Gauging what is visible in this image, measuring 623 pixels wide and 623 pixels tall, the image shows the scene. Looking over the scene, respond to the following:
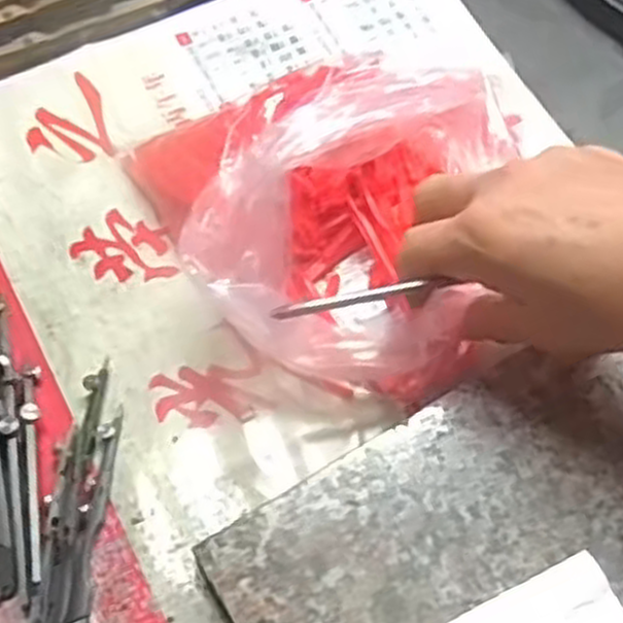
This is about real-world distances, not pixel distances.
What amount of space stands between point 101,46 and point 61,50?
0.020 m

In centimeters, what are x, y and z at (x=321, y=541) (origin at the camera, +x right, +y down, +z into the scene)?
(0.4, 8.7, 30.4)

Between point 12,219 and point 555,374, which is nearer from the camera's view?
point 555,374

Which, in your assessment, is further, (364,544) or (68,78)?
(68,78)

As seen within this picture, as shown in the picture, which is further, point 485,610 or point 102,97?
point 102,97

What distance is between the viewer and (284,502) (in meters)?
0.314

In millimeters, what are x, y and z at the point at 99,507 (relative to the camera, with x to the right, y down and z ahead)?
(-85, 80, 338)

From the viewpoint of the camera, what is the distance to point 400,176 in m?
0.400

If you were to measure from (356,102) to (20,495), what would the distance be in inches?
8.36

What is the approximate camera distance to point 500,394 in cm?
34.0

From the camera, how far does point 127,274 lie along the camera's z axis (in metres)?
0.400

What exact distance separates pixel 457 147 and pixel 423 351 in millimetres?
102

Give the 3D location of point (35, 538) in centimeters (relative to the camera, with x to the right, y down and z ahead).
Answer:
(-10.8, 9.0, 33.0)

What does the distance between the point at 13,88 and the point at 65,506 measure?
229 millimetres

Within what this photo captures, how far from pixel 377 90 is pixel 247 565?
0.683 ft

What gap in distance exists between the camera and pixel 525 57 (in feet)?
1.514

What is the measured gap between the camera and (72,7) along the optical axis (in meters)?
0.478

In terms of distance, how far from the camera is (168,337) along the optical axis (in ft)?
1.251

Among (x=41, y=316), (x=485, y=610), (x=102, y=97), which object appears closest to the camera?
(x=485, y=610)

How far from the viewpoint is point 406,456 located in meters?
0.320

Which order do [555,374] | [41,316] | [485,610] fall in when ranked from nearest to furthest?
[485,610]
[555,374]
[41,316]

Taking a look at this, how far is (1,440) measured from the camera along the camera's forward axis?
34.6 cm

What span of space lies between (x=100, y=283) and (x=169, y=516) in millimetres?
118
